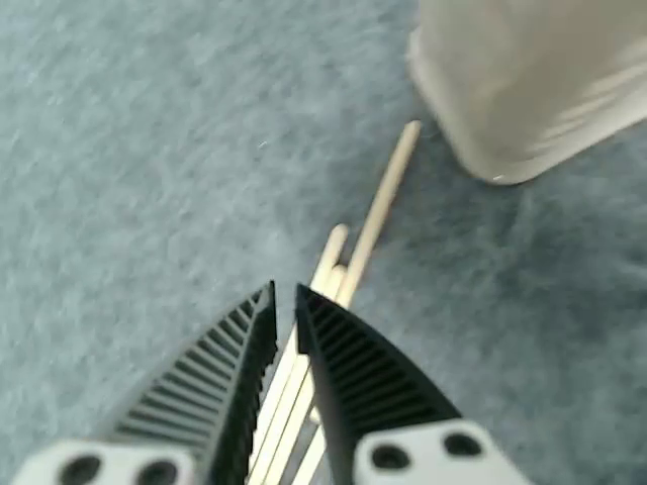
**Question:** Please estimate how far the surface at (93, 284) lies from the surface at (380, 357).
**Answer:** approx. 6.5 inches

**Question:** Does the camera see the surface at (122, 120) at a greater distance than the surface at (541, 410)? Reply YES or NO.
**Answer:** YES

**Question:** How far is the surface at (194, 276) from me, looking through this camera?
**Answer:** approx. 7.9 inches

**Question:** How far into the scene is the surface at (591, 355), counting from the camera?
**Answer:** approx. 6.3 inches

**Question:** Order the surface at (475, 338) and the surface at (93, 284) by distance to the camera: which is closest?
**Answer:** the surface at (475, 338)

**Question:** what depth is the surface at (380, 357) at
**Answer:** approx. 3.9 inches

